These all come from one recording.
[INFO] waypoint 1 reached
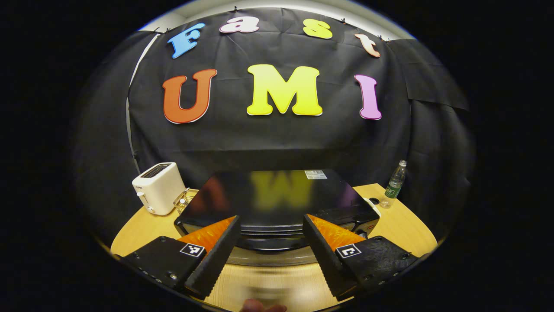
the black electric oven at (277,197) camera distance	20.6 centimeters
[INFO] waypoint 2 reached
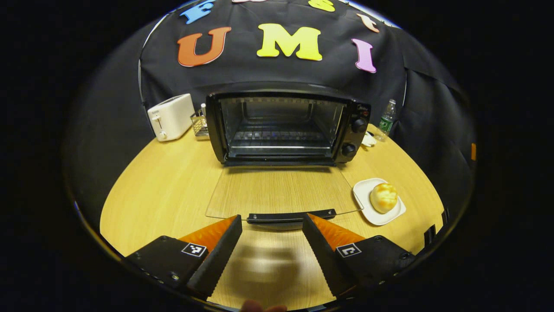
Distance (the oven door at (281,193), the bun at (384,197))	20.0 centimeters
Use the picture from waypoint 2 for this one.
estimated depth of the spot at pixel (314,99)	20.9 centimeters
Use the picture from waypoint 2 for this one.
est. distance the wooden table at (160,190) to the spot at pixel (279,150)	29.9 centimeters
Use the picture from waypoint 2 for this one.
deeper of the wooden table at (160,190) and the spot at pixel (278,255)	the wooden table at (160,190)
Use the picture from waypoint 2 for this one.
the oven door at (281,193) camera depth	25.1 centimeters
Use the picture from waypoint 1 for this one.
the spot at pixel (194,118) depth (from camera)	49.4 centimeters
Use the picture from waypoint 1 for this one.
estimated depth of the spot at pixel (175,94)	44.2 centimeters
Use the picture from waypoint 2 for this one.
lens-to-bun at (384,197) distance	18.9 centimeters
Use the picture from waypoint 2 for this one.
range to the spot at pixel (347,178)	28.0 centimeters
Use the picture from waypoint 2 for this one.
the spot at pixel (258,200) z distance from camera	23.8 centimeters
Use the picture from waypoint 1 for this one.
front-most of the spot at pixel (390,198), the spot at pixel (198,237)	the spot at pixel (198,237)
